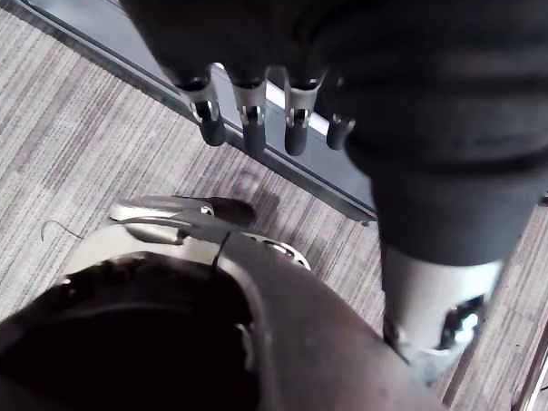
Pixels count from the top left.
Pixel <530, 250> lies at roughly 721 mm from the camera.
Pixel <460, 321> sits 71 mm from the camera.
The range offset of pixel <26, 118> beyond pixel <403, 200> is 461 mm.
